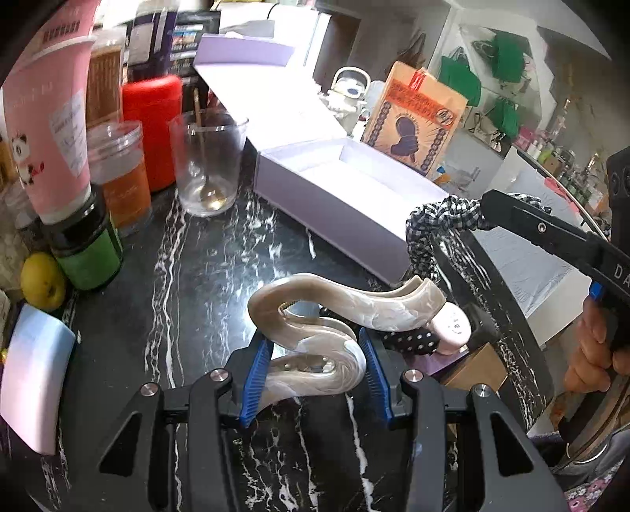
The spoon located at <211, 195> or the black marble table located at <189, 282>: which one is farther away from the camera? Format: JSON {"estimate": "spoon"}
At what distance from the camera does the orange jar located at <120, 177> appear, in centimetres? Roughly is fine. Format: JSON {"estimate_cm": 16}
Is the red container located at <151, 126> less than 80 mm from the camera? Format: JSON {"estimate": false}
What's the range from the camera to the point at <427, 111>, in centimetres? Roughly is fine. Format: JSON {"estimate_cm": 33}
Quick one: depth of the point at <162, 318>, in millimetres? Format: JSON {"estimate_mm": 169}
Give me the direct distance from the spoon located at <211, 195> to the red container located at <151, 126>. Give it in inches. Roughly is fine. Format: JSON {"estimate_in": 5}
